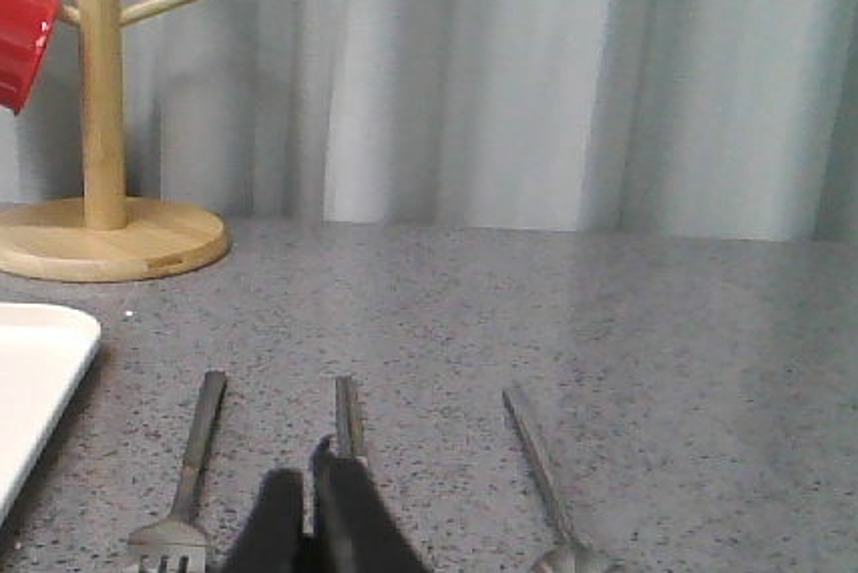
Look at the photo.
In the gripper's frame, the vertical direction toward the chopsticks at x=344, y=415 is down.
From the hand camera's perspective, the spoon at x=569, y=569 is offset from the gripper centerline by 0.121m down.
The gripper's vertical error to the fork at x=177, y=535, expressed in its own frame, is 0.105m down.
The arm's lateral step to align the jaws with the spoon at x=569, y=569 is 0.079m to the right.
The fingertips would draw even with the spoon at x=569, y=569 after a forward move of 0.154m.
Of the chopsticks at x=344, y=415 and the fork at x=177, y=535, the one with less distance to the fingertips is the fork.
